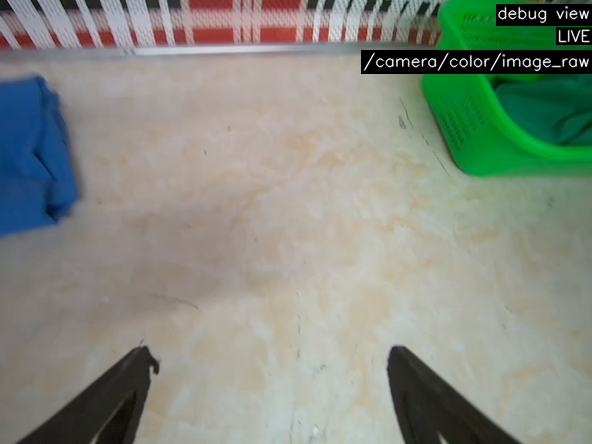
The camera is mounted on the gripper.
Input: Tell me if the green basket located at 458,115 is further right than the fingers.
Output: Yes.
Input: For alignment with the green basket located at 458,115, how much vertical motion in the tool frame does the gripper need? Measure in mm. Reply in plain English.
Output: Looks like 55mm up.
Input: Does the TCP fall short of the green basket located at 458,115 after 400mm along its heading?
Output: No.
